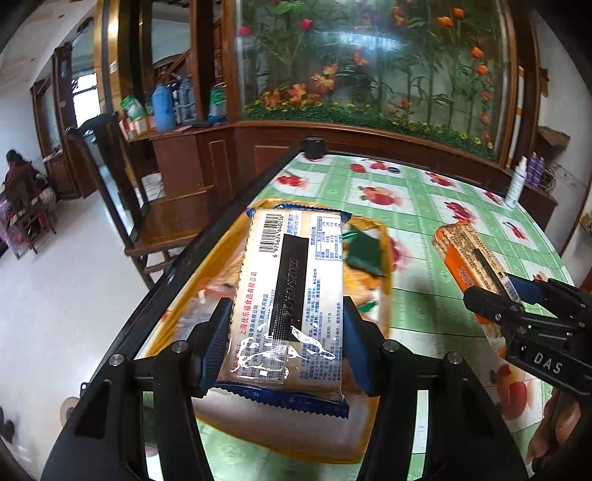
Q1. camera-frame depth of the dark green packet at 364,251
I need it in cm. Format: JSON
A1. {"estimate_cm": 26.4}

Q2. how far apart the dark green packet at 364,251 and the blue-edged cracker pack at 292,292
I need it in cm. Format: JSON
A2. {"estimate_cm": 17.9}

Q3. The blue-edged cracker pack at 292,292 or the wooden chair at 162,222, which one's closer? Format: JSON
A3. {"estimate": "blue-edged cracker pack"}

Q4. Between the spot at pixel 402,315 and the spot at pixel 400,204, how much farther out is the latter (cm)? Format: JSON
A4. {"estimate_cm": 19.3}

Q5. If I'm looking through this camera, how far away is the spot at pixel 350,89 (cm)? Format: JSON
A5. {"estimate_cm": 104.6}

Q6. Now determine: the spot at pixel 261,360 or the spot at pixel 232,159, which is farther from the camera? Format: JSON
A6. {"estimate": "spot at pixel 232,159"}

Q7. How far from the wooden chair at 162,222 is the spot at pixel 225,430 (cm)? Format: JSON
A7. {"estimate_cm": 90.5}

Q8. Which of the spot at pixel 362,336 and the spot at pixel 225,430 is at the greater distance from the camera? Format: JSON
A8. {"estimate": "spot at pixel 225,430"}

